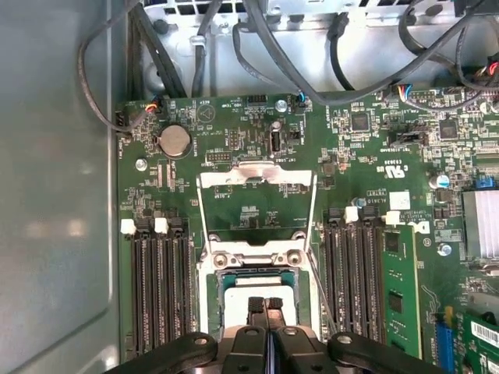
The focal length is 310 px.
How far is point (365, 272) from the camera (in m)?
0.19
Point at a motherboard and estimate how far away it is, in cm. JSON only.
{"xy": [351, 212], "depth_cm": 18.2}
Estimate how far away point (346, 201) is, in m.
0.20
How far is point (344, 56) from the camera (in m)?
0.22
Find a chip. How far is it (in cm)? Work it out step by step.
Position in the image: (447, 126)
Endpoints: (447, 119), (449, 138)
Apparent span = √((449 - 447)² + (138 - 119)²) = 19 px
Actual span ≈ 1.3 cm
Distance from the camera = focal length · actual span / apparent span = 310 · 1.3 / 19 = 21.2 cm
